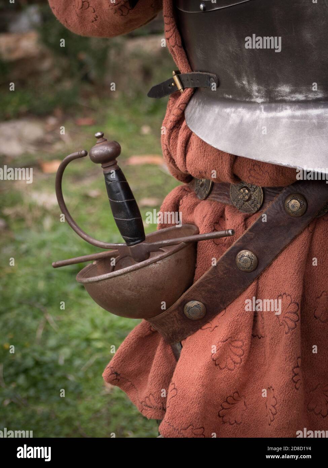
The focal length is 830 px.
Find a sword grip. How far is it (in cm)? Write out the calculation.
Location: (118, 190)
Edge pixels: (99, 131), (136, 243)
Span in pixels = sqrt((136 - 99)^2 + (243 - 131)^2) = 118 px
Actual span: about 14.4 cm
Depth = focal length * actual span / span in pixels = 830 * 14.4 / 118 = 101.3 cm
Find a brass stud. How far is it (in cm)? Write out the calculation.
Location: (246, 197)
Edge pixels: (230, 188), (261, 205)
Span in pixels = sqrt((261 - 230)^2 + (205 - 188)^2) = 35 px
Actual span: about 4.5 cm
Depth = focal length * actual span / span in pixels = 830 * 4.5 / 35 = 106.7 cm
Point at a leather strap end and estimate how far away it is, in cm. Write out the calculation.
Location: (185, 84)
Edge pixels: (148, 92), (217, 77)
Span in pixels = sqrt((217 - 148)^2 + (92 - 77)^2) = 71 px
Actual span: about 9.0 cm
Depth = focal length * actual span / span in pixels = 830 * 9.0 / 71 = 105.2 cm
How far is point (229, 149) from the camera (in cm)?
96.6
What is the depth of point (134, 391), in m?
1.177
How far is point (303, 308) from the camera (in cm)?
102.0
